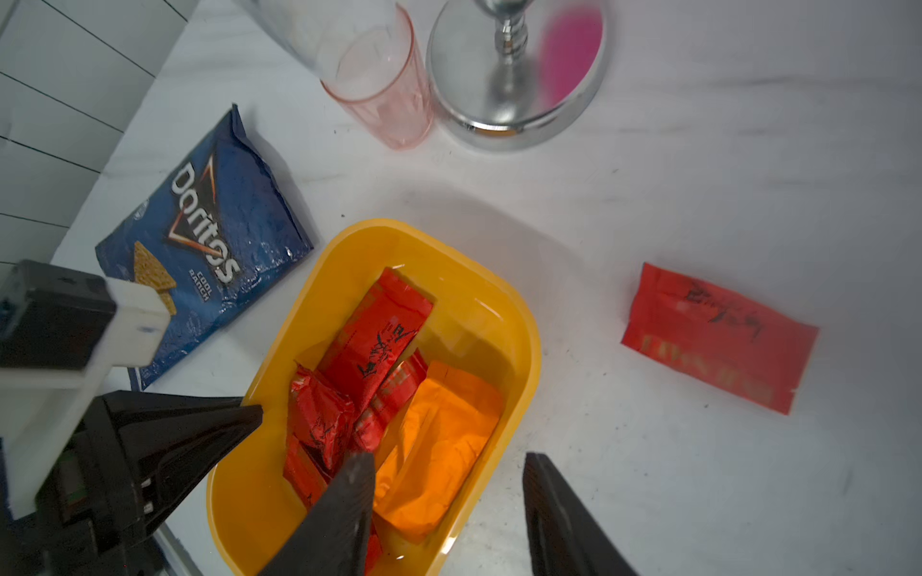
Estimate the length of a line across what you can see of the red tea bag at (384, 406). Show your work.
Real span: about 8.5 cm
Edge pixels: (357, 446), (421, 355)
Apparent span = sqrt((421 - 357)^2 + (446 - 355)^2) = 111 px
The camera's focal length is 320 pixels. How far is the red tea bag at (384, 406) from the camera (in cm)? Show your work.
Depth = focal length * real span / apparent span = 320 * 8.5 / 111 = 24.5 cm
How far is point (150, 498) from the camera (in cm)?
17.4
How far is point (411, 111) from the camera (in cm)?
25.5
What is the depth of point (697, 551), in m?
0.21
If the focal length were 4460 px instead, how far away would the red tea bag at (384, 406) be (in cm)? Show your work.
Depth = focal length * real span / apparent span = 4460 * 8.5 / 111 = 341.5 cm
